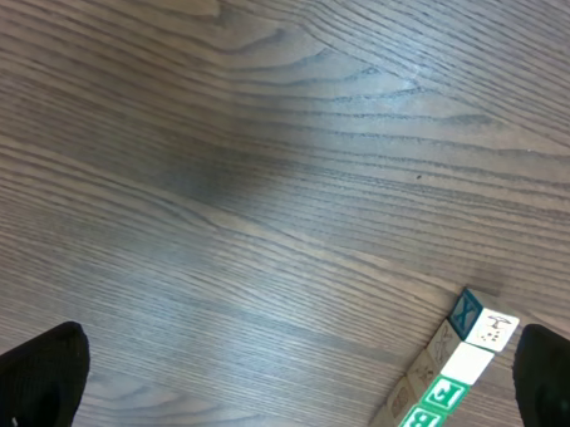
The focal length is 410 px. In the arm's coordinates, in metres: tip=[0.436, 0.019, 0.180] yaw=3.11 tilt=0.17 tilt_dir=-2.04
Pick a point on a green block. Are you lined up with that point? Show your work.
Green block: pixel (433, 396)
Where the gripper would land: (273, 171)
Gap right in the image ~ 0.117 m
Gap up in the image ~ -0.165 m
Image right, in the arm's axes = (cos(yaw), sin(yaw)) = (cos(3.11), sin(3.11)) = (-1.000, 0.032)
Image up, in the arm's axes = (-sin(yaw), cos(yaw)) = (-0.032, -1.000)
Move = gap right * image right + gap up * image up = 0.117 * (-1.000, 0.032) + (-0.165) * (-0.032, -1.000) = (-0.112, 0.169) m
New position = tip + move = (0.436, 0.019) + (-0.112, 0.169) = (0.324, 0.188) m
Length of the move = sqrt((-0.112)**2 + 0.169**2) = 0.203 m
Lined up (within 0.02 m)? 0.203 >= 0.02, so no
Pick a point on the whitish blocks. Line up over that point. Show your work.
Whitish blocks: pixel (482, 344)
Where the gripper would land: (273, 171)
Gap right in the image ~ 0.148 m
Gap up in the image ~ -0.120 m
Image right, in the arm's axes = (cos(yaw), sin(yaw)) = (cos(3.11), sin(3.11)) = (-1.000, 0.032)
Image up, in the arm's axes = (-sin(yaw), cos(yaw)) = (-0.032, -1.000)
Move = gap right * image right + gap up * image up = 0.148 * (-1.000, 0.032) + (-0.120) * (-0.032, -1.000) = (-0.144, 0.125) m
New position = tip + move = (0.436, 0.019) + (-0.144, 0.125) = (0.292, 0.144) m
Length of the move = sqrt((-0.144)**2 + 0.125**2) = 0.191 m
Already lined up (within 0.02 m)? 0.191 >= 0.02, so no
